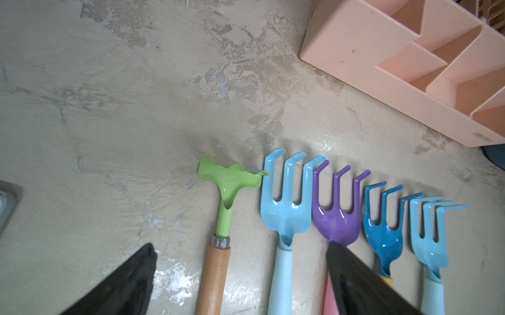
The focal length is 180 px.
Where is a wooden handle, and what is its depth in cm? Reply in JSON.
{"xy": [218, 256], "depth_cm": 17.0}
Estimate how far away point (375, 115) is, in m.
0.263
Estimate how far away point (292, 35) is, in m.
0.253
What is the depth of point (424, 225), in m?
0.250
